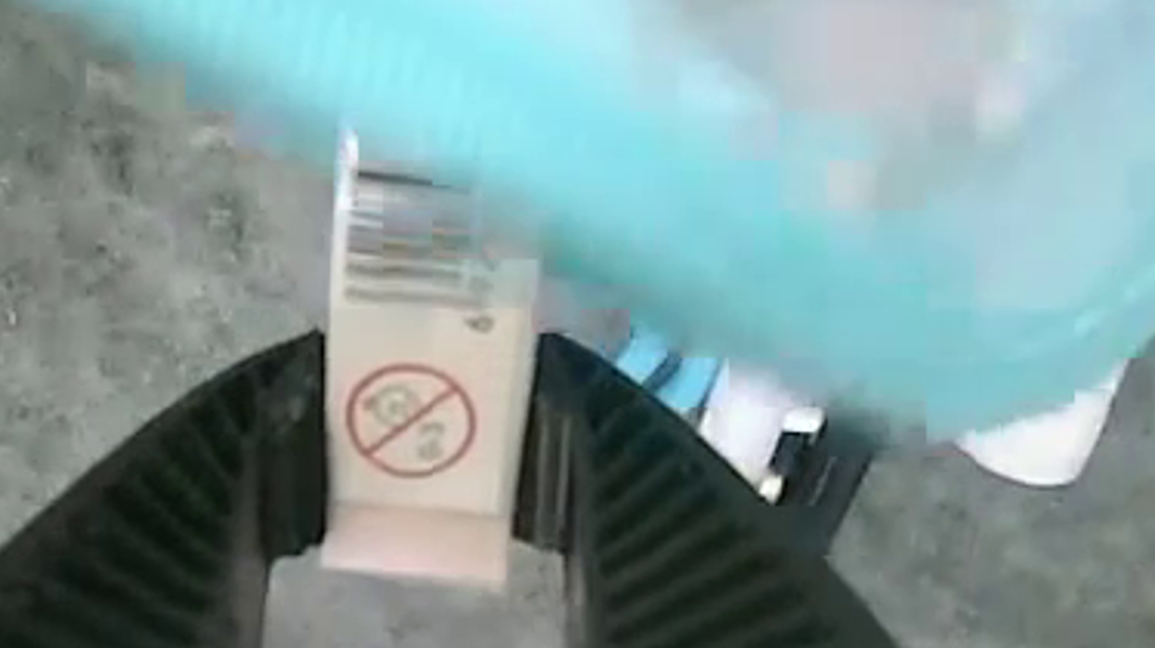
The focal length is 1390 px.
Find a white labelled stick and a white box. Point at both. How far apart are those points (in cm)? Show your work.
White labelled stick: pixel (418, 421), depth ≈ 11.9 cm
White box: pixel (418, 501), depth ≈ 12.1 cm
Difference across the image ≈ 0.8 cm
Depth difference = 12.1 - 11.9 = 0.2 cm
Total distance = √(difference across the image² + depth difference²) = √(0.8² + 0.2²) = 0.8 cm
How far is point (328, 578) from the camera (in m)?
0.232
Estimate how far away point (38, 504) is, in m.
0.226
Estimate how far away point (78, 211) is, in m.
0.204
